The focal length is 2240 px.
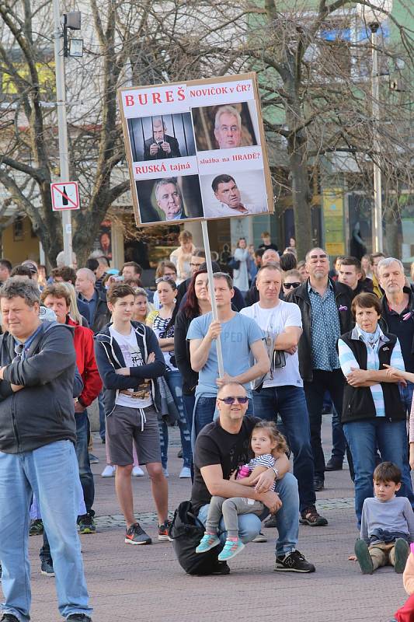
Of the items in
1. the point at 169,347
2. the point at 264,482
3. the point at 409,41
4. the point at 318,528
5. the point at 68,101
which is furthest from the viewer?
the point at 68,101

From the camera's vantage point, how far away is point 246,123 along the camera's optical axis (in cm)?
1669

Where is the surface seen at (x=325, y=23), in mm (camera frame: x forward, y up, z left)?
(34372, 4408, -1813)

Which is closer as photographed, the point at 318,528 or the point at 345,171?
the point at 318,528

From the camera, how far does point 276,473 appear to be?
14550 mm

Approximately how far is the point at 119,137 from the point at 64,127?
1259mm

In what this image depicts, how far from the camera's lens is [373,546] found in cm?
1478

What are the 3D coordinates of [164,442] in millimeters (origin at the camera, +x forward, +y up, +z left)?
(21849, -1278, 417)

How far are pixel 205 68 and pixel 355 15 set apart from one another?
3204mm

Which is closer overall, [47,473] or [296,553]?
[47,473]

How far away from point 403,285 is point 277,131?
54.8 feet

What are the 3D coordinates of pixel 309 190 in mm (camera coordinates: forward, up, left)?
(37584, 2028, -1722)

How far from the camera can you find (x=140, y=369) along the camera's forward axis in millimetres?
16640

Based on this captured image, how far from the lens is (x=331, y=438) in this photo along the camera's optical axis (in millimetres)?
26730

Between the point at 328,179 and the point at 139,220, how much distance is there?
89.4 ft

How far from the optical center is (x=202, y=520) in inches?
576

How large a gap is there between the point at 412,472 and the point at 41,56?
28020mm

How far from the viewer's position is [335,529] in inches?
672

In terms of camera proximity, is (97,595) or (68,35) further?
(68,35)

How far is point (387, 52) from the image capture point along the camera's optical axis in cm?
3484

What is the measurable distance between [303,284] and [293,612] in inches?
312

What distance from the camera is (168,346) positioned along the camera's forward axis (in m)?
22.6

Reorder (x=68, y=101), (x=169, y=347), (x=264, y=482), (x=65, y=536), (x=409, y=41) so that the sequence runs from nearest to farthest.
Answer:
1. (x=65, y=536)
2. (x=264, y=482)
3. (x=169, y=347)
4. (x=409, y=41)
5. (x=68, y=101)
